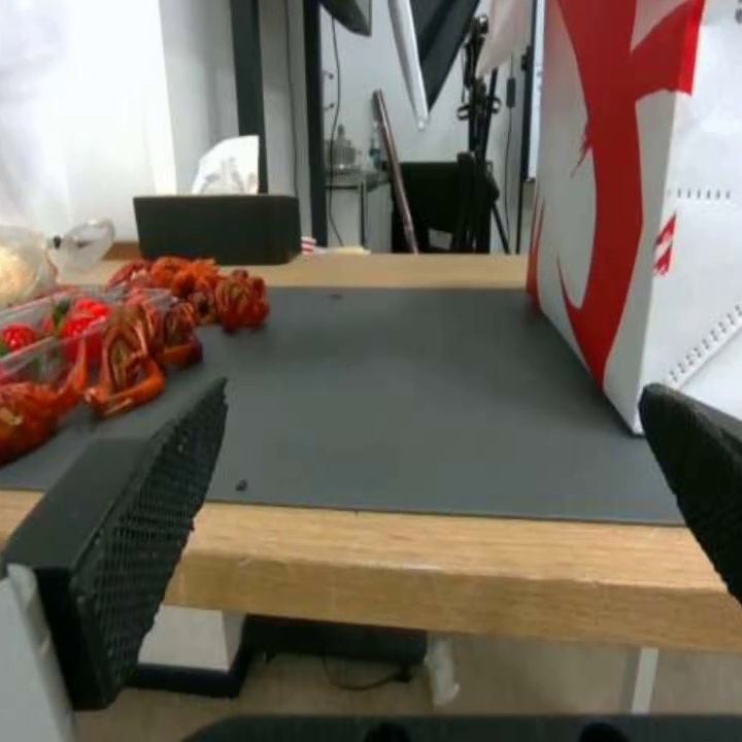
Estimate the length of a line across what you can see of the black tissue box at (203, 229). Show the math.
Actual span ≈ 24.1 cm
Opposite edges: (137, 229), (300, 229)
Span in pixels = 300 − 137 = 163 px
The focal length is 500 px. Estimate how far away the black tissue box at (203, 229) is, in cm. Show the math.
Distance = focal length × actual span ÷ span in pixels = 500 × 24.1 ÷ 163 = 73.9 cm
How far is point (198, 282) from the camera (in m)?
0.498
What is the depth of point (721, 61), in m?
0.227
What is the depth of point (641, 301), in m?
0.259
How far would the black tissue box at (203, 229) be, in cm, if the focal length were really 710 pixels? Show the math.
Distance = focal length × actual span ÷ span in pixels = 710 × 24.1 ÷ 163 = 105.0 cm
